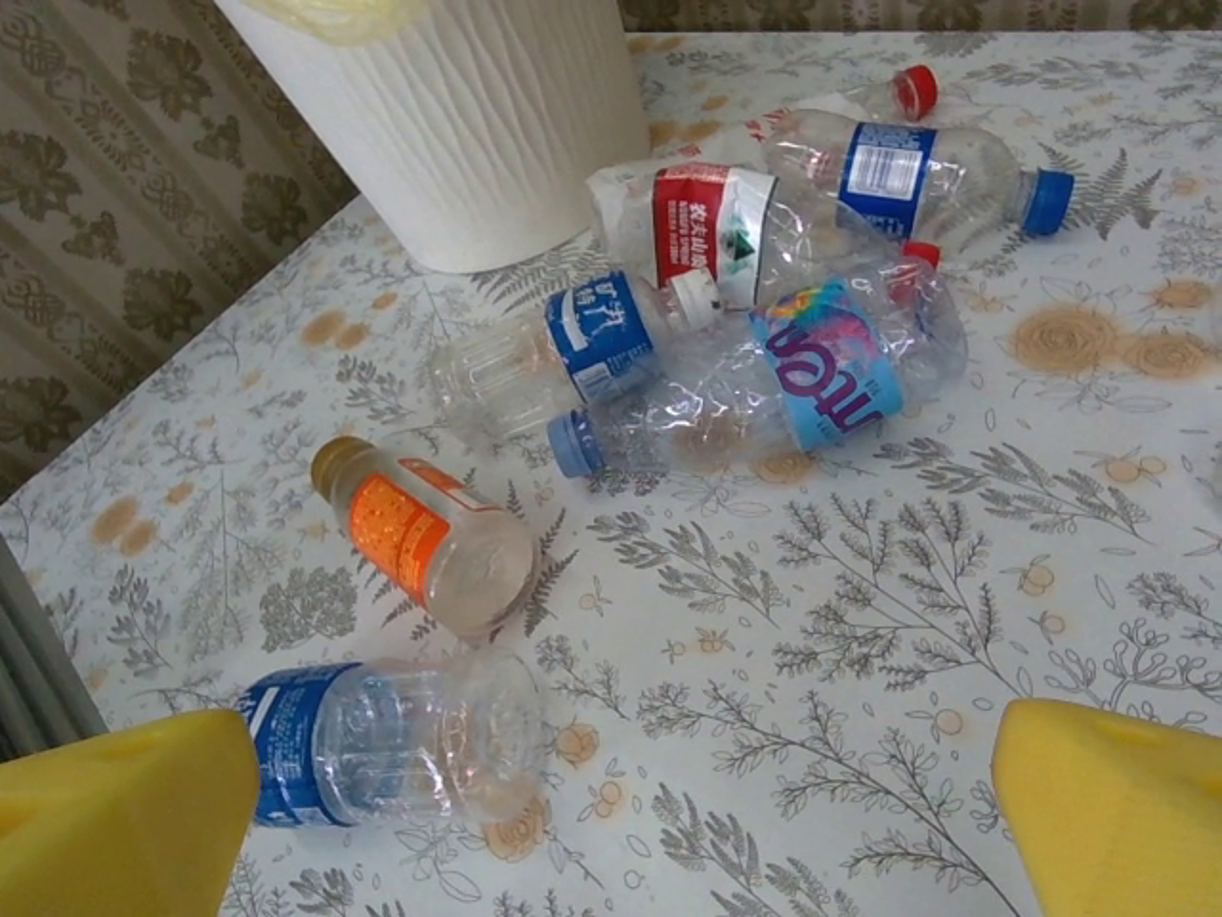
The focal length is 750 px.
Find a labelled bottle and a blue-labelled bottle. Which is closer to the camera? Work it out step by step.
Labelled bottle: pixel (455, 553), depth ~ 31.5 cm
Blue-labelled bottle: pixel (506, 377), depth ~ 39.5 cm
Comparison: 31.5 < 39.5
Closer: labelled bottle
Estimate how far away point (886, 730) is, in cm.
27.3
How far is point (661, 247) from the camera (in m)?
0.418
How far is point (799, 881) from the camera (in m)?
0.254
